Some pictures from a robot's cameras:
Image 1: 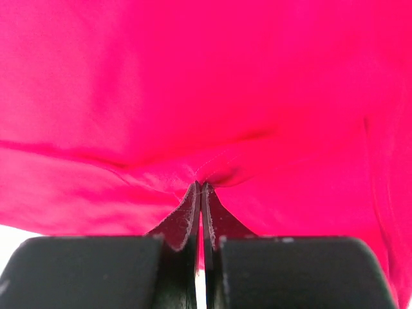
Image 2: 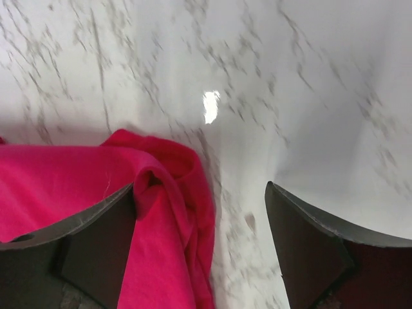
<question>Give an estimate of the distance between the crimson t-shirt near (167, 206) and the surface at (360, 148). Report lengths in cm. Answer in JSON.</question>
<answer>{"result_cm": 11.1}</answer>
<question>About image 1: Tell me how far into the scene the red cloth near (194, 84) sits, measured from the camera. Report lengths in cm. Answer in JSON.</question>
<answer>{"result_cm": 19.3}</answer>
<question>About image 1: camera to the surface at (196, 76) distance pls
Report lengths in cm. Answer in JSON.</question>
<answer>{"result_cm": 19.1}</answer>
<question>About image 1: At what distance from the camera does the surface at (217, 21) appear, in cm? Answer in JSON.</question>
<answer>{"result_cm": 17.6}</answer>
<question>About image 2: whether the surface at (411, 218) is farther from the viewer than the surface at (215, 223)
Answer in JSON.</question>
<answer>{"result": false}</answer>
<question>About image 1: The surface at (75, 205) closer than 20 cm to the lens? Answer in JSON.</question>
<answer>{"result": false}</answer>
